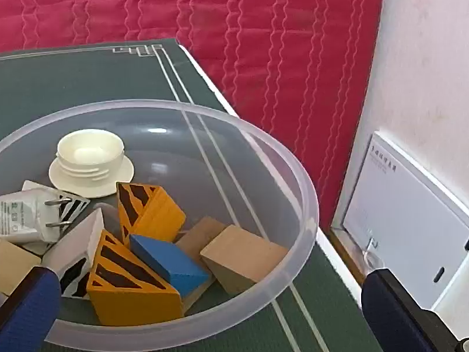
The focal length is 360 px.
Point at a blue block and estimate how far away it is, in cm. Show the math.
Location: (177, 268)
Edges: (140, 235), (197, 286)
Size in pixels = √((197 − 140)² + (286 − 235)²) = 76 px
True size ≈ 3.6 cm
Depth = focal length × true size / size in pixels = 360 × 3.6 / 76 = 17.1 cm
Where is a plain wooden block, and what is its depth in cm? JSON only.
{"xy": [238, 258], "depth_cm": 17.7}
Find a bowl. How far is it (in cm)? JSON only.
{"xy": [219, 166], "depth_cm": 29.1}
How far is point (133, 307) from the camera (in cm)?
15.1
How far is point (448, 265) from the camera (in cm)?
62.8
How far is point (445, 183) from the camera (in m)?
0.656
